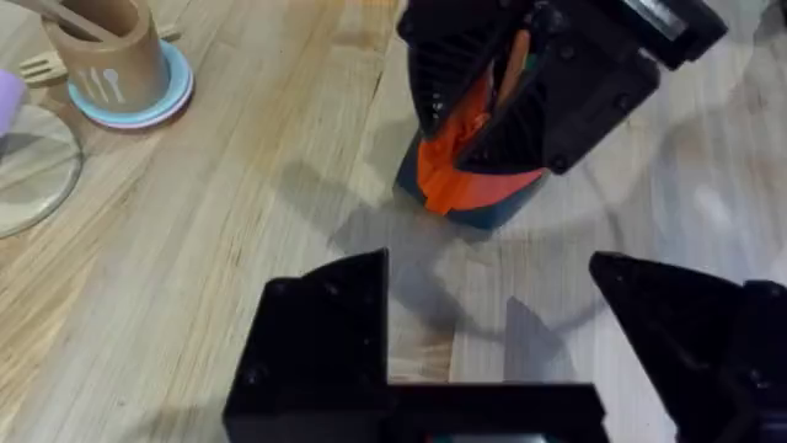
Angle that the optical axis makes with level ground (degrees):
64
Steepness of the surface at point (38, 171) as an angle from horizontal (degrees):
4
